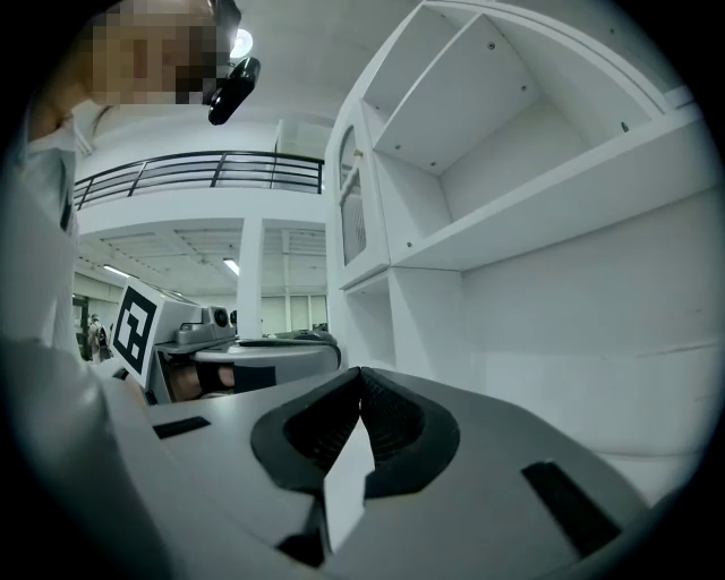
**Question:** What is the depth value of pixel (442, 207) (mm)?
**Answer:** 440 millimetres

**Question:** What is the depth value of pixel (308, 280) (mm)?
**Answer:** 4122 millimetres

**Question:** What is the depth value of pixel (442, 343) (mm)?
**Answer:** 345 millimetres

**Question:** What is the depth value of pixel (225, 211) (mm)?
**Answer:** 1590 millimetres

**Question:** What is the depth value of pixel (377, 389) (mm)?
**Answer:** 89 millimetres

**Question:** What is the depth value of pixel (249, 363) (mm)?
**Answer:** 90 millimetres

